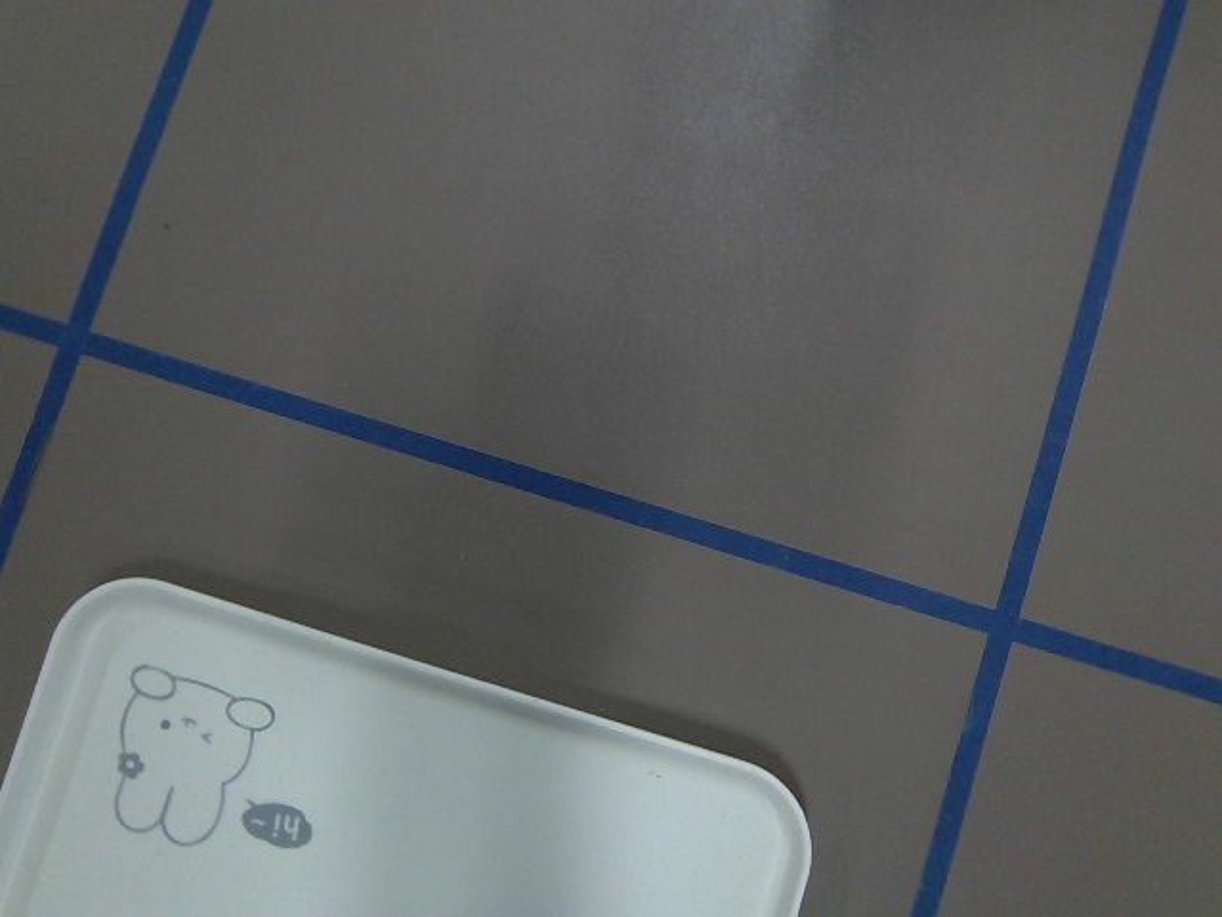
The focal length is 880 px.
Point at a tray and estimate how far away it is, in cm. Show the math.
Pixel: (222, 759)
Edge pixels: (16, 747), (695, 747)
Span in the image = 695 - 16 = 679 px
Physical span ~ 27.0 cm
Distance = focal length * physical span / span in the image = 880 * 27.0 / 679 = 35.0 cm
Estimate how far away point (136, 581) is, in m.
0.353
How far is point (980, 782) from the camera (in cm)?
35.7
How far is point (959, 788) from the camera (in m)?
0.357
